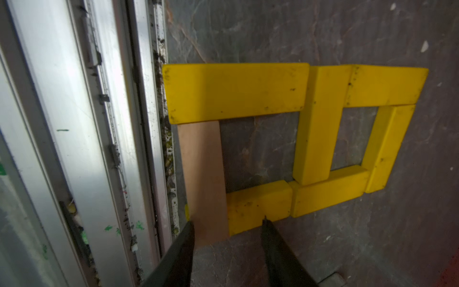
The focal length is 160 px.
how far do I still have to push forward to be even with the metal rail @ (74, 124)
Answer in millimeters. Approximately 20 mm
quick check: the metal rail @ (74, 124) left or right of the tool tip Left
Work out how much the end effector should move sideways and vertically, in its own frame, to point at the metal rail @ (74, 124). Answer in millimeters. Left by 86 mm, up by 55 mm
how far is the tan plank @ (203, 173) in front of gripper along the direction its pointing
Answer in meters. Approximately 0.022 m
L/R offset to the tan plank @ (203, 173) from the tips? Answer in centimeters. Left by 1.6 cm
